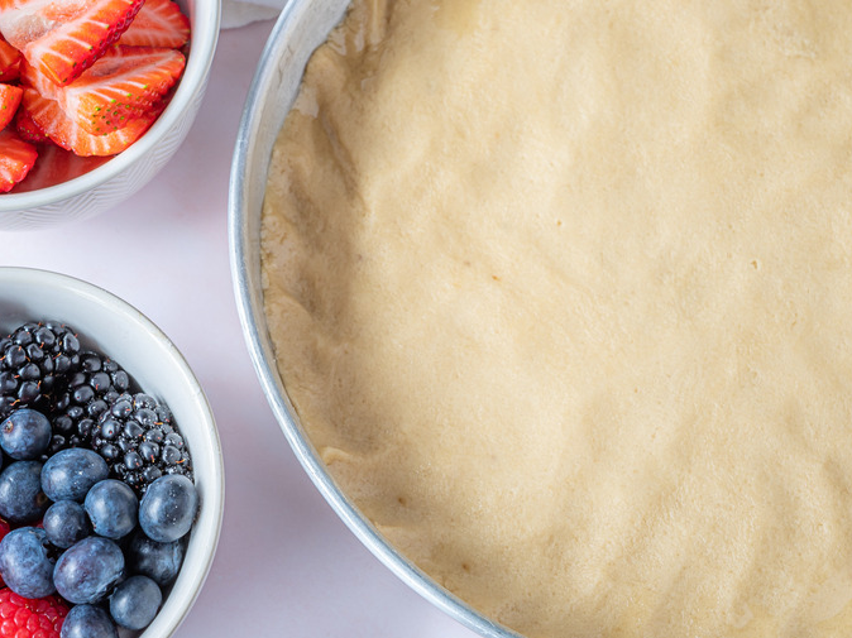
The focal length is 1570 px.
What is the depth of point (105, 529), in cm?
29.1
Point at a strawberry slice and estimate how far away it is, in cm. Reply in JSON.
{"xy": [115, 86], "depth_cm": 31.0}
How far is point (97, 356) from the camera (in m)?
0.315
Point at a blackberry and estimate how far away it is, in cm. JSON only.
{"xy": [23, 368], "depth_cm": 30.2}
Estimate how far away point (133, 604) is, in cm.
29.4
